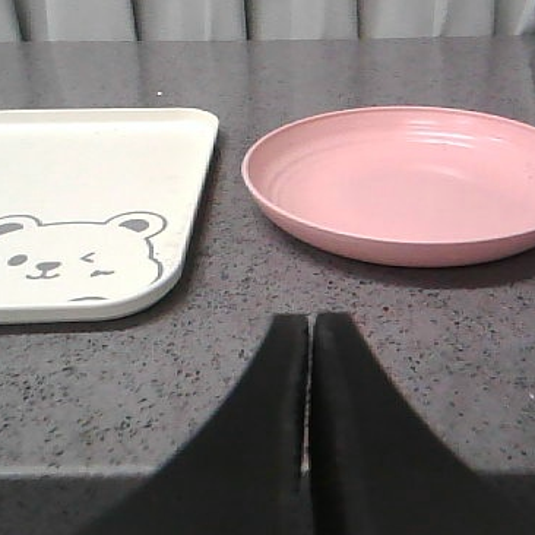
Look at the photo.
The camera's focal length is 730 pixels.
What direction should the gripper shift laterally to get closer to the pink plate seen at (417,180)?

right

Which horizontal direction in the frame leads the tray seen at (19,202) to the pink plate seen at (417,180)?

right

